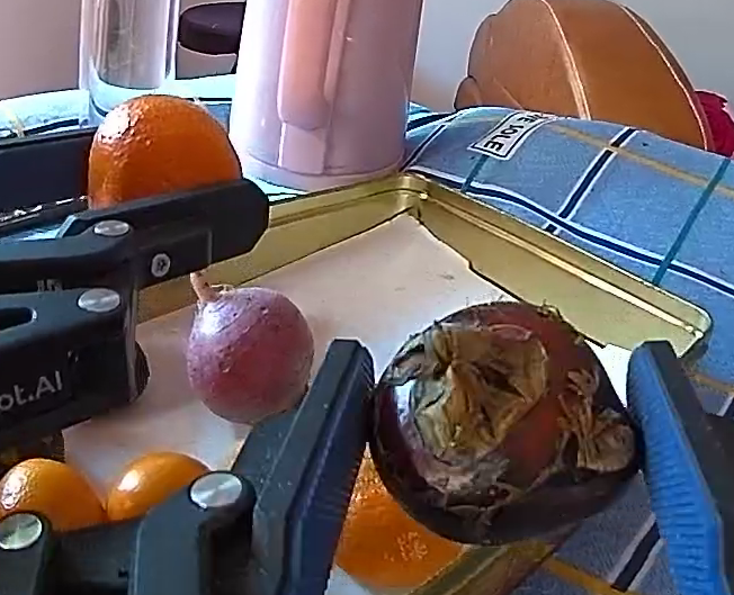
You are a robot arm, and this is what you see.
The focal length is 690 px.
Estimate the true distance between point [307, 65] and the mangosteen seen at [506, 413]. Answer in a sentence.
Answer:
I'd say 32.9 cm.
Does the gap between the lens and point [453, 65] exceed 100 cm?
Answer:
Yes
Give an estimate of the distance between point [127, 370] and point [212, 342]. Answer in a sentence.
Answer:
I get 13.5 cm.
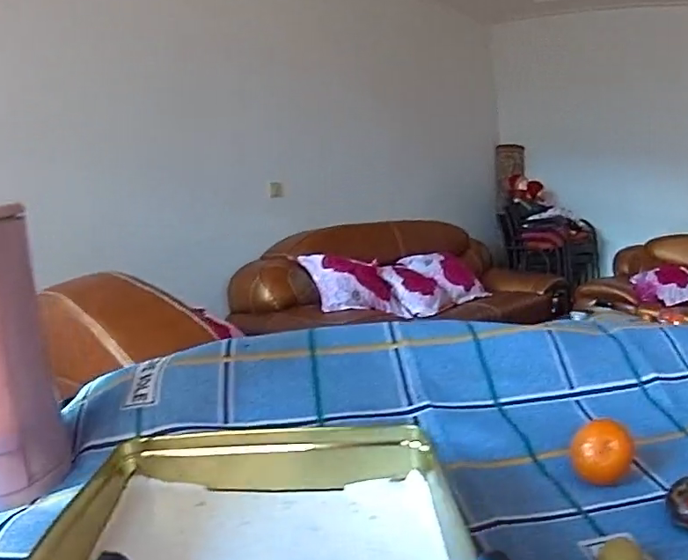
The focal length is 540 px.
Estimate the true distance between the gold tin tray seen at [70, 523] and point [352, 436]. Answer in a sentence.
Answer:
I'd say 17.4 cm.
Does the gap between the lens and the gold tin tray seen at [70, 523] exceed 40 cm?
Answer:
No
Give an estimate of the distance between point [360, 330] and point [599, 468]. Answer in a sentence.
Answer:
I get 26.3 cm.
